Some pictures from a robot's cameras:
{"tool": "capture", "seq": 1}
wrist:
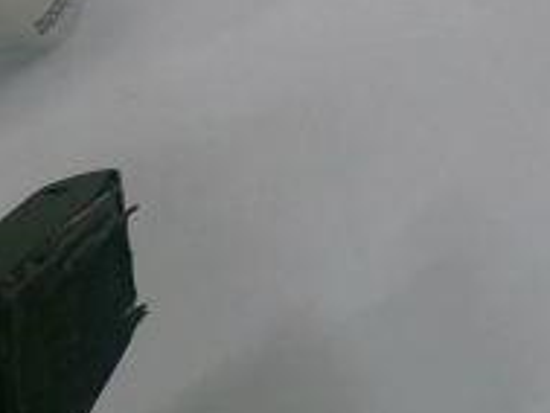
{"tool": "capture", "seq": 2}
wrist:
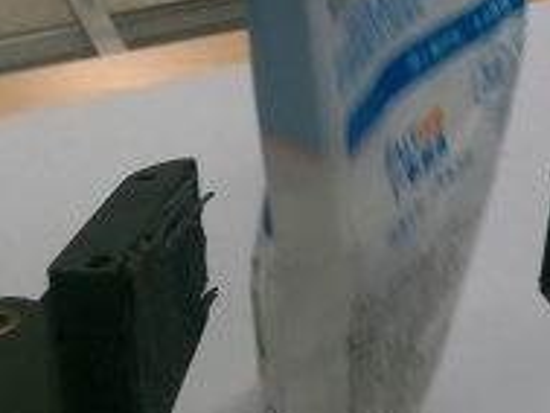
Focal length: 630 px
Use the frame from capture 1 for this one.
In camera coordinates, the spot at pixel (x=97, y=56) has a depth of 191 mm.
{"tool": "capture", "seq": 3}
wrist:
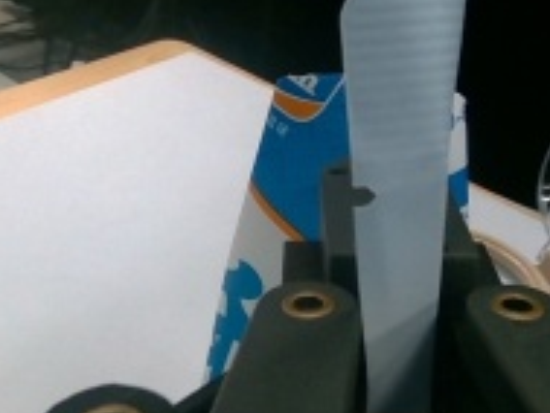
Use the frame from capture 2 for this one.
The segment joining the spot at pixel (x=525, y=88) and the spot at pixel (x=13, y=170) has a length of 288 mm.
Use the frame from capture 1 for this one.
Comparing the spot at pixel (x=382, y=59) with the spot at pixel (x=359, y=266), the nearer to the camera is the spot at pixel (x=359, y=266).
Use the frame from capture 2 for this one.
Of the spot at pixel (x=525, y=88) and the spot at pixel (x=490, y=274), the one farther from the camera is the spot at pixel (x=525, y=88).
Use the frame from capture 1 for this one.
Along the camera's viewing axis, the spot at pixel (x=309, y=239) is 157 mm out.
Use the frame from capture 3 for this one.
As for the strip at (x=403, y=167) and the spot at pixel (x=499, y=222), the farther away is the spot at pixel (x=499, y=222).
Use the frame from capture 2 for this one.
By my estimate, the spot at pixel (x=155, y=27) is 1716 mm from the camera.
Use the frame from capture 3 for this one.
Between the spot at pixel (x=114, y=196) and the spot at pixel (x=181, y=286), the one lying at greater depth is the spot at pixel (x=114, y=196).
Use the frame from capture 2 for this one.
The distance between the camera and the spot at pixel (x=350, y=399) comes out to 137 mm.
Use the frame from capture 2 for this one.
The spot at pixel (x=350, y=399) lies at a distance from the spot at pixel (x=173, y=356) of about 62 mm.
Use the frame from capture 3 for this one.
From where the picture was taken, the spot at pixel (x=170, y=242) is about 425 mm away.
